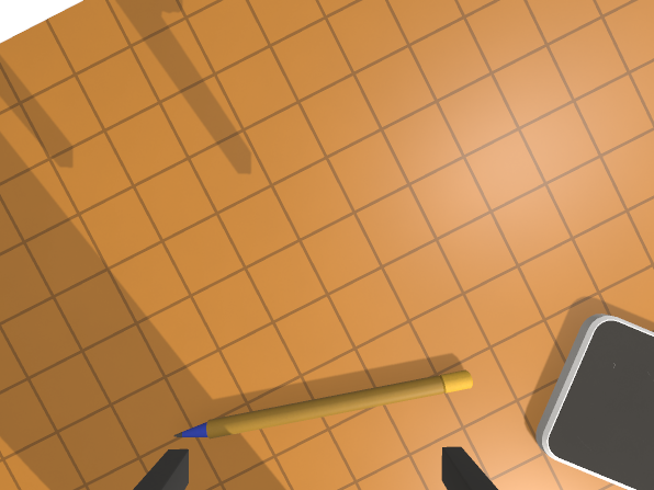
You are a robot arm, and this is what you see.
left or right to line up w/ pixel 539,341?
right
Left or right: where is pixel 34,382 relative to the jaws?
left
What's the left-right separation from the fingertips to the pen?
right: 0.6 centimetres
